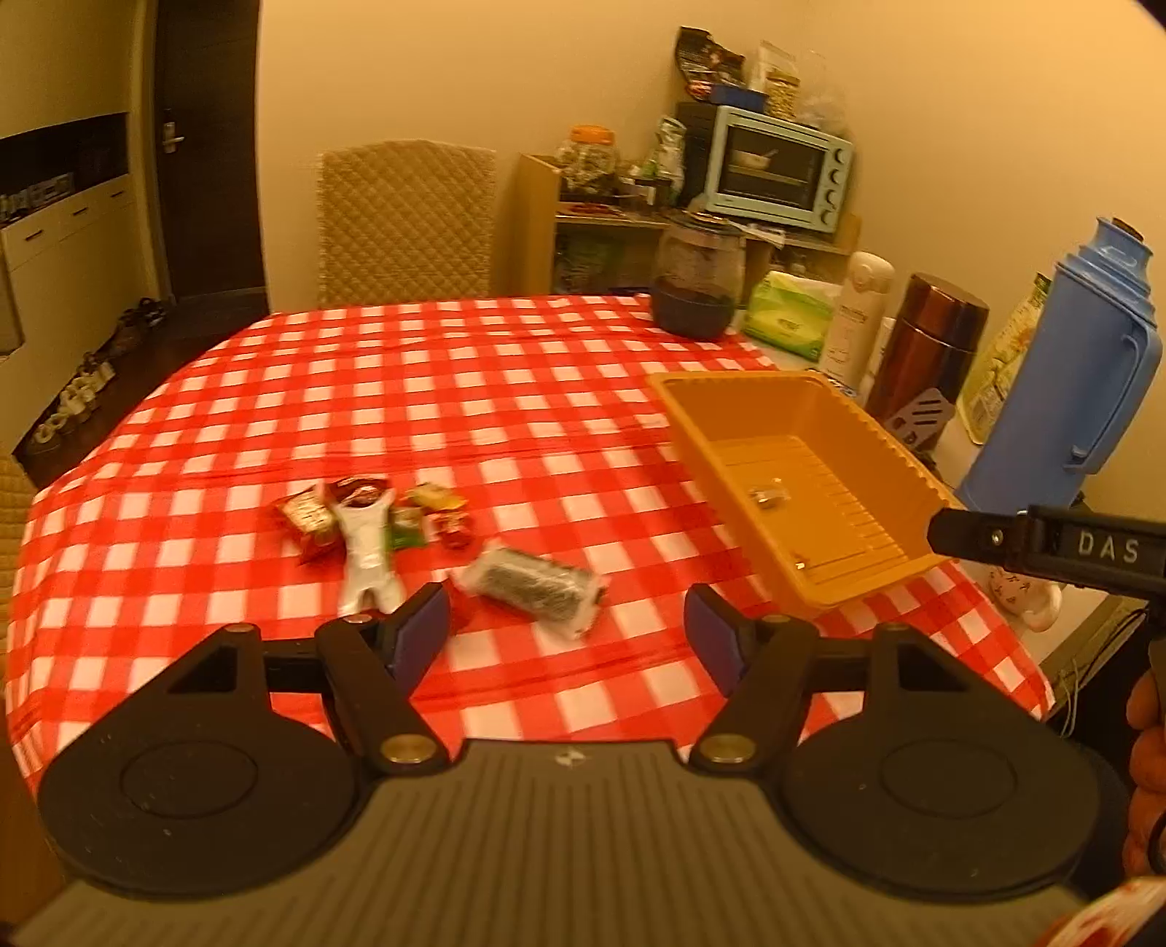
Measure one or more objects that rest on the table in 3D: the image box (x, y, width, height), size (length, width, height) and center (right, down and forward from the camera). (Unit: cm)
white plastic wrapper: [459, 540, 147, 100]; [8.7, 3.9, 2.1]; [-3.3, 7.7, 34.6] cm
red candy: [434, 511, 41, 38]; [3.1, 2.7, 1.5]; [-9.3, 4.1, 38.4] cm

